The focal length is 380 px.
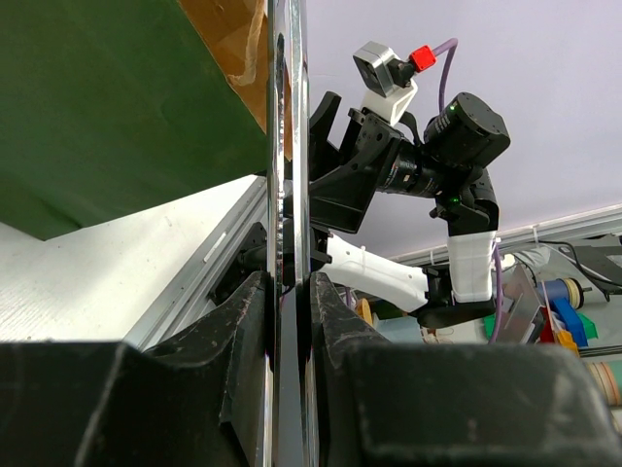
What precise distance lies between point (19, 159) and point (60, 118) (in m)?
0.061

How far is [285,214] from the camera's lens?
0.133m

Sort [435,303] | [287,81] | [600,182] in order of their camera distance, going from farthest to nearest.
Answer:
[600,182], [435,303], [287,81]

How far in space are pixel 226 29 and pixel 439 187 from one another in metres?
0.271

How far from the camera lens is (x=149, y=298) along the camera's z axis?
1.490 feet

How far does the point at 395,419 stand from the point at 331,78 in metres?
0.758

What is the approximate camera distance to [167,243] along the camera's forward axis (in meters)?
0.503

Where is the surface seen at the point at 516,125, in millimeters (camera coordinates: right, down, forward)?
(387, -202, 687)

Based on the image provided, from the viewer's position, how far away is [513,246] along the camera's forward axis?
780 millimetres

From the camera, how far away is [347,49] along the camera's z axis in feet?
2.246

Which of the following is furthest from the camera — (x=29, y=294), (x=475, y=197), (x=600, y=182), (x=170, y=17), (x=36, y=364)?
(x=600, y=182)

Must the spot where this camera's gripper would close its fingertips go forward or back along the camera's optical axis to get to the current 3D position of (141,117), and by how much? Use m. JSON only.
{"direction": "forward", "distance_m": 0.082}

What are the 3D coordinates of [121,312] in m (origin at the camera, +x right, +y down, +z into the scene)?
(-0.200, 0.083, 0.417)

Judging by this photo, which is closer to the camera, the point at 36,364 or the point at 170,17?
the point at 36,364

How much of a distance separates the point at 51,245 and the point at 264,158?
25.3cm

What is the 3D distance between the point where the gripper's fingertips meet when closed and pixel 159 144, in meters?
0.156

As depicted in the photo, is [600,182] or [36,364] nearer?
[36,364]

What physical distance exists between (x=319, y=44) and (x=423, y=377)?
75.3 cm

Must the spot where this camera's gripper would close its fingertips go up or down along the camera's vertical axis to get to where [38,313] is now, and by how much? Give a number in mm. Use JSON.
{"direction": "down", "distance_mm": 53}

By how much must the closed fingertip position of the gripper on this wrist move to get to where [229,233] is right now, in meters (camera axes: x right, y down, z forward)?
(-0.116, -0.024, 0.478)

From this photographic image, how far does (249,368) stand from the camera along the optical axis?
10.4 centimetres

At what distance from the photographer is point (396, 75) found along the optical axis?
0.349 metres

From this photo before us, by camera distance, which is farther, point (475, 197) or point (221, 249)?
point (221, 249)

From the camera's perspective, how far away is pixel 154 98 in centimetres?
22.0

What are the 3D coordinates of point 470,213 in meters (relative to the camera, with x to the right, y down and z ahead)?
(0.190, -0.027, 0.432)

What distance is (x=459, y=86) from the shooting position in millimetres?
674

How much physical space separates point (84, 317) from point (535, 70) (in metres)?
0.752
